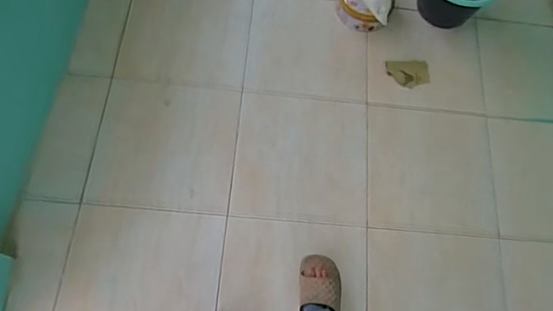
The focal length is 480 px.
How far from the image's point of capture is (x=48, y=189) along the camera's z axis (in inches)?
52.37

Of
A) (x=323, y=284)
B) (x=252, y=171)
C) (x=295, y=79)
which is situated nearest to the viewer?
(x=323, y=284)

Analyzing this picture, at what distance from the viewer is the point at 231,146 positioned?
1414 millimetres

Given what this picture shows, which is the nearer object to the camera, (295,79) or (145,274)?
(145,274)

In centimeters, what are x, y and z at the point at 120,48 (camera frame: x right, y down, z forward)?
(-48.9, -33.9, 152.9)

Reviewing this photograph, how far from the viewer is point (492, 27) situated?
1.638 m

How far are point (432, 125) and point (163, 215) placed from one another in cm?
85.5

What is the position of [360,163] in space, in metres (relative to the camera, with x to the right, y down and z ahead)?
(0.252, 0.023, 1.416)

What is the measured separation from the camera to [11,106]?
1.228m

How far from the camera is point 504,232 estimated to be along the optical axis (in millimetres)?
1332

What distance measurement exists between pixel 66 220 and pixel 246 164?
0.499 meters

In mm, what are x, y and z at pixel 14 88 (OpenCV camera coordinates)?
(-656, -170, 1237)

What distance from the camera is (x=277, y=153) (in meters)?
1.409

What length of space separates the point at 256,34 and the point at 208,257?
760 mm

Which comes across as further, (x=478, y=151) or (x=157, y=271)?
(x=478, y=151)

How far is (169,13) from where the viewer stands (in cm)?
162.3

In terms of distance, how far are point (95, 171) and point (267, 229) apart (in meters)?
0.510

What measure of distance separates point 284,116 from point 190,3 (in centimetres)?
55.8

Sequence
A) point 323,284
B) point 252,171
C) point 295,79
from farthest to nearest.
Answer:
point 295,79
point 252,171
point 323,284

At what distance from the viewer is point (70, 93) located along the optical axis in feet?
4.738

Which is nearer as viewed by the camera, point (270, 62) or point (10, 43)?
point (10, 43)

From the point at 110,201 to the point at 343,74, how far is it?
0.803 m

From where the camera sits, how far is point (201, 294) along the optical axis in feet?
4.154
